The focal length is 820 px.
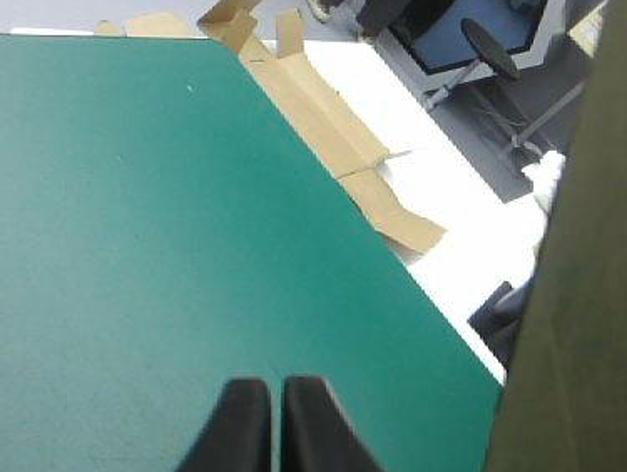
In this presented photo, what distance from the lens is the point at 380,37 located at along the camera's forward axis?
447.3 centimetres

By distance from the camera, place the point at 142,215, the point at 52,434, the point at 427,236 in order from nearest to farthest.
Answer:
the point at 52,434, the point at 142,215, the point at 427,236

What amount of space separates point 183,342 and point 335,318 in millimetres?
196

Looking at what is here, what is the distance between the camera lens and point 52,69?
680 millimetres

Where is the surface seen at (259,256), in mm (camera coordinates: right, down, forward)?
(-47, 18, 723)

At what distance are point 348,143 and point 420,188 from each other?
0.230 metres

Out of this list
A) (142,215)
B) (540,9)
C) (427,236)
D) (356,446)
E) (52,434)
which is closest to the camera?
(356,446)

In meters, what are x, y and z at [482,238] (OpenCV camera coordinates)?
(0.348, 0.005, 1.728)

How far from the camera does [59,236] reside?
0.564 meters

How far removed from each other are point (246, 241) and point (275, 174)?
0.133 metres

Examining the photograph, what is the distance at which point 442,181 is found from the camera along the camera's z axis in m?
1.792

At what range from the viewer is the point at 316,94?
5.305 feet

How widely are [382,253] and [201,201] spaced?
25.4 centimetres

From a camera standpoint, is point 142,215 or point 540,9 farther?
point 540,9

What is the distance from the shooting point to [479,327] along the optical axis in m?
1.212

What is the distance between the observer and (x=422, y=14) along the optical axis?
4.625 meters

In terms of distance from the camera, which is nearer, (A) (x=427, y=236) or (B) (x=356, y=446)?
(B) (x=356, y=446)

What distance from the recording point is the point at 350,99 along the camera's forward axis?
176.2 cm

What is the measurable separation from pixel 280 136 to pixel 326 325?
10.10 inches

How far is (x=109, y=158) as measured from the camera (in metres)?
0.659

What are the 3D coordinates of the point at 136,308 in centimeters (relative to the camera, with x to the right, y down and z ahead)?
(-12.4, 5.1, 57.3)

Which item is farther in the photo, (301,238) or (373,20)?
(373,20)

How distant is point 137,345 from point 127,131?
0.225 m
